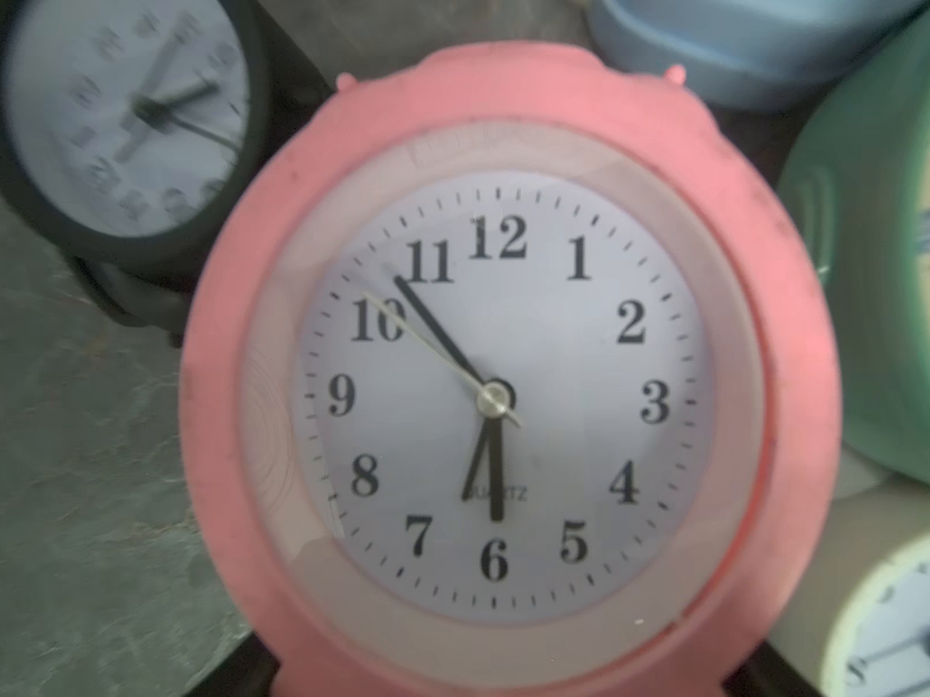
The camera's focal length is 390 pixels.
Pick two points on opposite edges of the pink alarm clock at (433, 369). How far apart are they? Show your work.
Physical size: about 11.1 cm
Endpoints: (181, 369), (837, 369)
Apparent size = 837 - 181 = 656 px
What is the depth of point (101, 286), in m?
0.143
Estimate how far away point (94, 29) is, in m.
0.121
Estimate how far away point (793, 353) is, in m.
0.064
